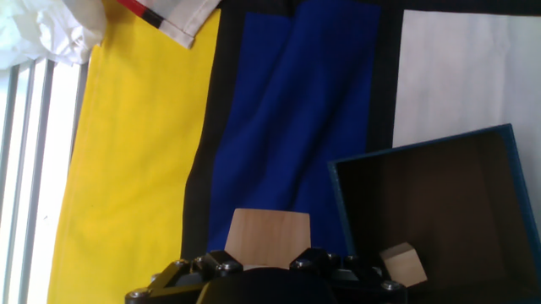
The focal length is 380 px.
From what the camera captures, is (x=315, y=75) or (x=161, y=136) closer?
(x=315, y=75)

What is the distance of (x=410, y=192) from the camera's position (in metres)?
0.373

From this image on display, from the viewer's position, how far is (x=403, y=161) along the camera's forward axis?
37.5 cm

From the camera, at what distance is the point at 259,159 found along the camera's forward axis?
37.6 centimetres

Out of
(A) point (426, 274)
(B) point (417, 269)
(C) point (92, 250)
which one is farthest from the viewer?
(C) point (92, 250)

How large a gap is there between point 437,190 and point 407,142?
2.14 inches

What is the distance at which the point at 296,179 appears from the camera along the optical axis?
379 mm

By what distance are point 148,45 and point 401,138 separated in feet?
0.908

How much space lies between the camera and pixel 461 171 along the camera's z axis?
1.215 ft

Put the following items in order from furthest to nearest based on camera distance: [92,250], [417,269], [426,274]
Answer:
[92,250] > [426,274] > [417,269]

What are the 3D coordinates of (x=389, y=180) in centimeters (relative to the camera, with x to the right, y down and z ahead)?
(11.4, 3.1, 37.5)

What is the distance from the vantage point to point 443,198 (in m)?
0.371

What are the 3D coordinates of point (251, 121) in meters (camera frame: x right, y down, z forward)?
(-0.021, -0.027, 0.372)

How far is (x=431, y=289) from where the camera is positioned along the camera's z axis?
1.210 feet

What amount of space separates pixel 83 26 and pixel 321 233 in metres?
0.307

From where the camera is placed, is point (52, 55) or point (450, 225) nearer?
point (450, 225)

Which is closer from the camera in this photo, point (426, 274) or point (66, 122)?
point (426, 274)

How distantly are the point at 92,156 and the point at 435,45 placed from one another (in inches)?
14.46

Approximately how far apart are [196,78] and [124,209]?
154 mm

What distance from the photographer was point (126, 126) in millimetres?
399

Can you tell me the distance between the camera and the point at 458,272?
14.46 inches

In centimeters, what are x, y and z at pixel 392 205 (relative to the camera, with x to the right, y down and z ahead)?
(11.7, 5.6, 37.4)

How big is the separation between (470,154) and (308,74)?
0.571 feet
